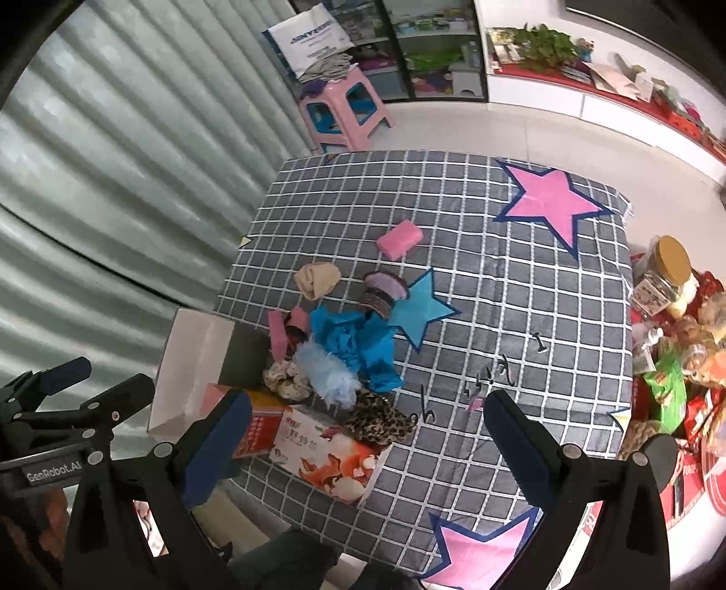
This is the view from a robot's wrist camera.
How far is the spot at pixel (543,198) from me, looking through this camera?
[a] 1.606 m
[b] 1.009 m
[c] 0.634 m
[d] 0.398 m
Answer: d
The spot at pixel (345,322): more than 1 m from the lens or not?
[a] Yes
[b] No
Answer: b
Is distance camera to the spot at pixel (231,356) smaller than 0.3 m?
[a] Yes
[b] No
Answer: b
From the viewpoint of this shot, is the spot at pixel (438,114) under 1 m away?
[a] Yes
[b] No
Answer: b
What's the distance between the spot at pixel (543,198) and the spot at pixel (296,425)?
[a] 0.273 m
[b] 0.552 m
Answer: b
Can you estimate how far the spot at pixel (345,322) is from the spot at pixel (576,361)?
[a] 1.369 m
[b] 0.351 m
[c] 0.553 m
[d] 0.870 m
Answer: b
